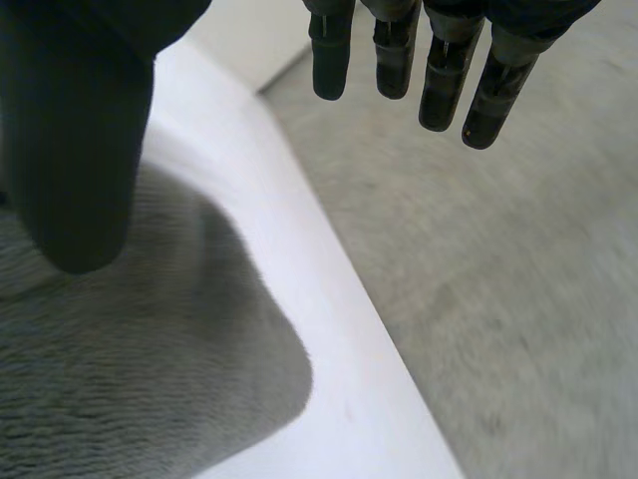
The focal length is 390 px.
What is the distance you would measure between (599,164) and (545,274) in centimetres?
17.1

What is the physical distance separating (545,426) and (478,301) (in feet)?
0.588

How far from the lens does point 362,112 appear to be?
75.5cm

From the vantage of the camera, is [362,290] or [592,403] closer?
[592,403]

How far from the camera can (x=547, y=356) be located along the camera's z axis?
20.71 inches

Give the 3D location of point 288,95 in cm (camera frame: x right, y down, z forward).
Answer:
(-5.9, -30.9, 86.1)

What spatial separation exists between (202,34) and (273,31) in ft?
0.476

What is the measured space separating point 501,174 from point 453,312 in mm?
227

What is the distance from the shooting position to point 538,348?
20.99 inches

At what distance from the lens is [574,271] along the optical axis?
53.1 cm

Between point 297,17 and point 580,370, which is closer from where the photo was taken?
point 580,370

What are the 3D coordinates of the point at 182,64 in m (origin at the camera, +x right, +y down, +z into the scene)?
(-0.208, -0.269, 0.612)

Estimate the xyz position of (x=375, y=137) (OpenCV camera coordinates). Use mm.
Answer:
(111, -184, 730)

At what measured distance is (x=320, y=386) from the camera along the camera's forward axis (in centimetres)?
38.6

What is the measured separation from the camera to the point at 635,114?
0.534 m

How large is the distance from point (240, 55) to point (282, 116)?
0.147 metres

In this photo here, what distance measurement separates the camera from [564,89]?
58.5 centimetres

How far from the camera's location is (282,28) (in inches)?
30.86

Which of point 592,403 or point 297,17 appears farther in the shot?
point 297,17

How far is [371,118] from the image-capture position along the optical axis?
0.742 metres

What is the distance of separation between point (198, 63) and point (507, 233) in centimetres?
58.4
